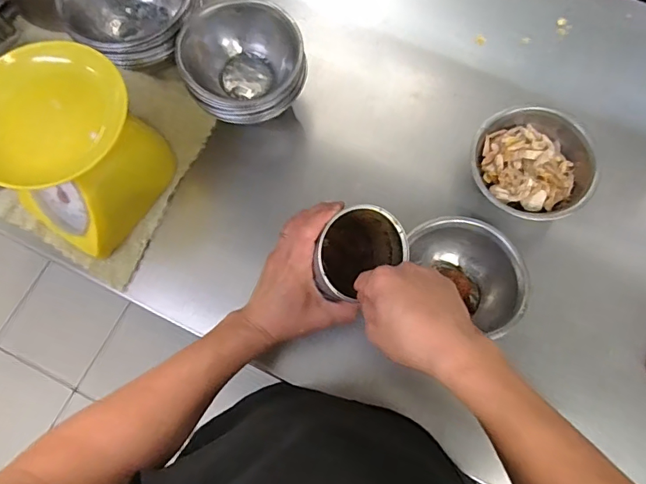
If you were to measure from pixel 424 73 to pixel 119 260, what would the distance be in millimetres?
501

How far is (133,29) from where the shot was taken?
2.139ft

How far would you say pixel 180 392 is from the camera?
414 mm

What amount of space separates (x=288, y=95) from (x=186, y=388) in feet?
1.220

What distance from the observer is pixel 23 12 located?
0.692 metres

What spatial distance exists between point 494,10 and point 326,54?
0.270 meters

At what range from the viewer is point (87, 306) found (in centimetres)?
143.4

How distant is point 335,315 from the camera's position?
47.2cm

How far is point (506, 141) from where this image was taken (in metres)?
0.571

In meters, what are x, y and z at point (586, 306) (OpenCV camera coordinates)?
(0.327, 0.081, 0.549)

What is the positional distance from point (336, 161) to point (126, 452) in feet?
1.398

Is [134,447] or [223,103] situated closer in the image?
[134,447]

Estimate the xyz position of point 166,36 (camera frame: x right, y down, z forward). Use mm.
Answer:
(-203, -269, 603)

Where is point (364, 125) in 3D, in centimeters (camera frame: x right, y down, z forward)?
(6.0, -16.8, 65.1)

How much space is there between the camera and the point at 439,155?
0.641 metres

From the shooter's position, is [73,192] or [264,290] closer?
[264,290]

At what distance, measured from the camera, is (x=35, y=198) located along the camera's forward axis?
0.571 metres

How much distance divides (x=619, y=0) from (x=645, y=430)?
0.614 meters

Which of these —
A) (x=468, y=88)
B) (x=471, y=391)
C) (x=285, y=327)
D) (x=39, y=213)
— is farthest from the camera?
(x=468, y=88)

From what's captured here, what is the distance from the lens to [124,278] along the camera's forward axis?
58.3 cm

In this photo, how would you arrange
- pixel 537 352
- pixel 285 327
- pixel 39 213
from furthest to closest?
pixel 39 213 → pixel 537 352 → pixel 285 327

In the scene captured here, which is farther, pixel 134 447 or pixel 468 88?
pixel 468 88

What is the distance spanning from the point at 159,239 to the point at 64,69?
0.734 feet
